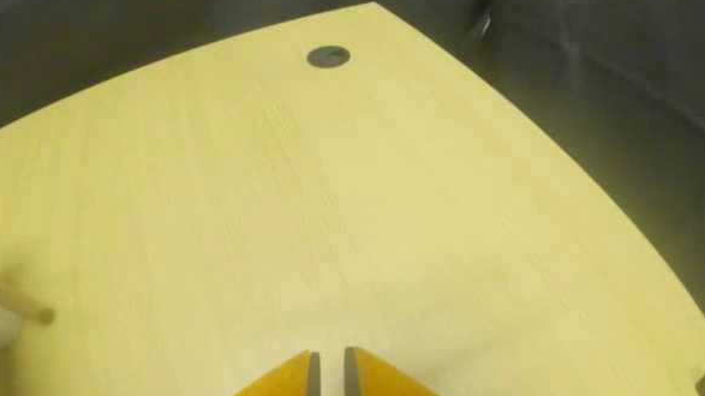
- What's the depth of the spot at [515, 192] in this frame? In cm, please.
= 30.6
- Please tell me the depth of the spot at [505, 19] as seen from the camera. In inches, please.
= 19.7
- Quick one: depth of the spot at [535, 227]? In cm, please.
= 28.4
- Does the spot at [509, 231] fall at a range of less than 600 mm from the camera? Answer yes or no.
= Yes.
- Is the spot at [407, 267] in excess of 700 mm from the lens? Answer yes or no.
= No.
